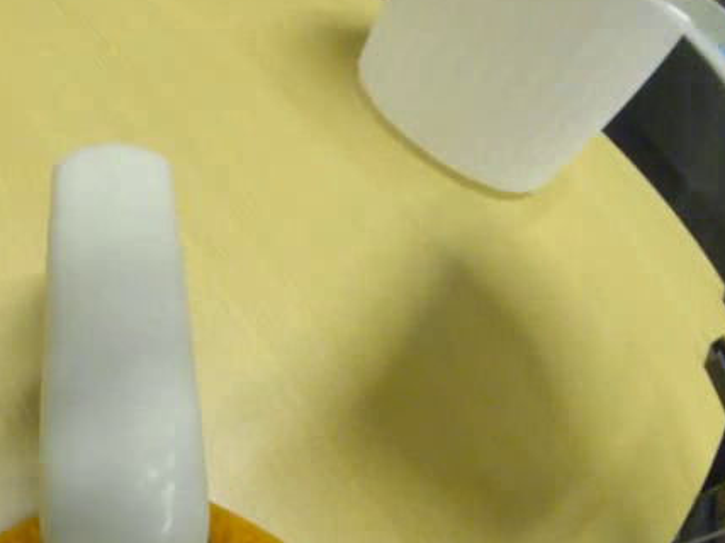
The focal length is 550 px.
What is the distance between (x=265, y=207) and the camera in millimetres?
281

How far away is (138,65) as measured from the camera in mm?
301

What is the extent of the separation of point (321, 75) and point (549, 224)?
0.223 metres

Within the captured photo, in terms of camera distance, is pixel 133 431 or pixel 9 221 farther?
pixel 9 221

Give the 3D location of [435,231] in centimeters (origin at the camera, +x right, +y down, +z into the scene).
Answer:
(4.8, -2.7, 34.2)

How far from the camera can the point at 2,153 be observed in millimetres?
216

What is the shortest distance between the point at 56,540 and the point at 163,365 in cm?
5.1

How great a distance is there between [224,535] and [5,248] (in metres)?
0.167

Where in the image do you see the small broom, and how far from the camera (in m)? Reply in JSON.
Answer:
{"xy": [123, 360], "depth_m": 0.106}

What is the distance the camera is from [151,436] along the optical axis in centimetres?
10.1

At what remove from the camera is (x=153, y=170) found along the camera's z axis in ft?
0.442

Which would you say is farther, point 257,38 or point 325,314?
point 257,38

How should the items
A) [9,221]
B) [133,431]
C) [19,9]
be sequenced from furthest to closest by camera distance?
1. [19,9]
2. [9,221]
3. [133,431]

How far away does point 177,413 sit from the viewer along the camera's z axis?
0.353 feet

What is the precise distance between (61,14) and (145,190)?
292 millimetres

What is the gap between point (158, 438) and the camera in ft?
0.333

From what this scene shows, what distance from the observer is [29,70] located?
0.256m

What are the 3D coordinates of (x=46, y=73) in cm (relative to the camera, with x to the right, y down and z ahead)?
(-17.8, -13.9, 26.1)
